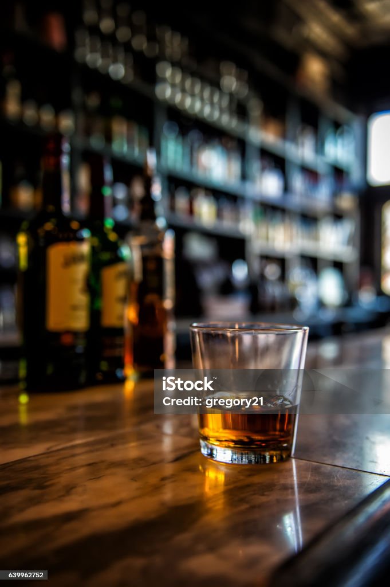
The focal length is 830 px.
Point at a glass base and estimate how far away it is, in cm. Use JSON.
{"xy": [243, 455], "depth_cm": 59.6}
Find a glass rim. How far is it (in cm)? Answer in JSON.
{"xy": [248, 327], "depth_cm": 66.6}
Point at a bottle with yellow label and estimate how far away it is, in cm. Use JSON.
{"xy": [54, 284], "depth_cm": 88.4}
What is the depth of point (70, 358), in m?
0.893
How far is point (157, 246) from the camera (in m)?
1.005
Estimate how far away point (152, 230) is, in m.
1.005
